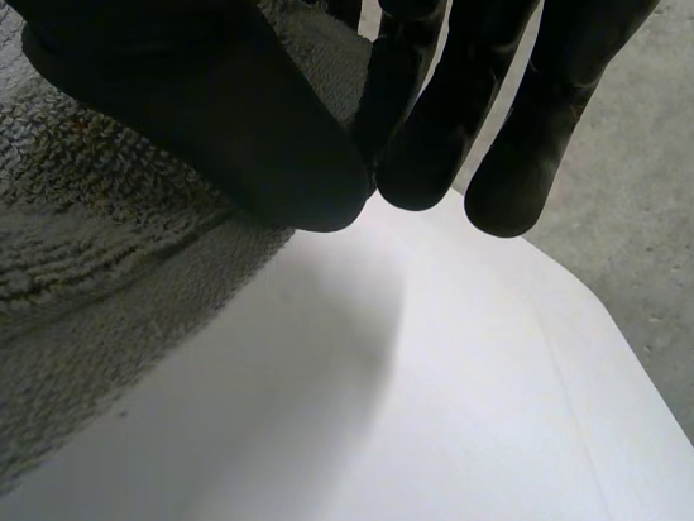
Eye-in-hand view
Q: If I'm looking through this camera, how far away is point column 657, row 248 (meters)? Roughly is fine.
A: 0.51 m
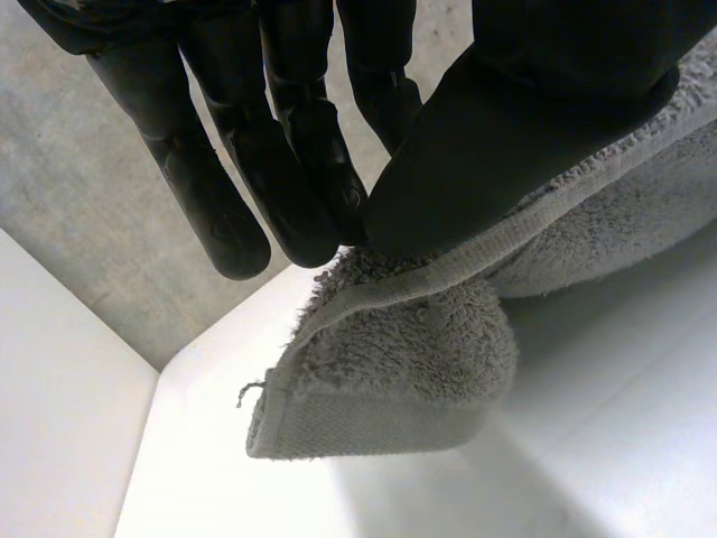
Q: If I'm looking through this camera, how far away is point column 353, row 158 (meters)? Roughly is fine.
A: 0.69 m
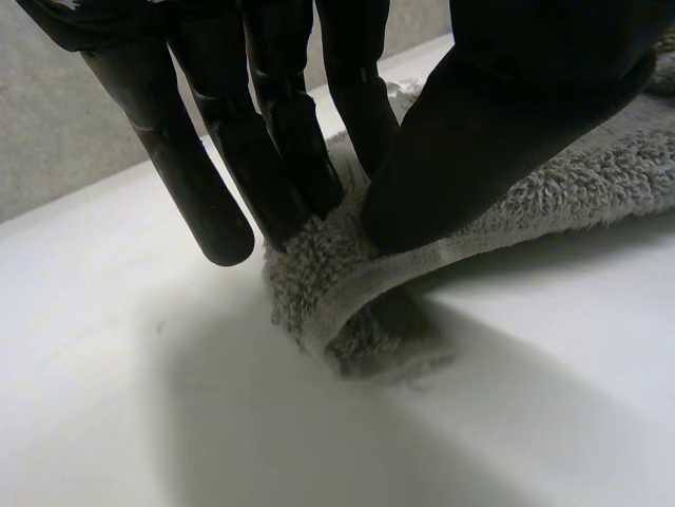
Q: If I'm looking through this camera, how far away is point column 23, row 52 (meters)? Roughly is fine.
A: 0.51 m
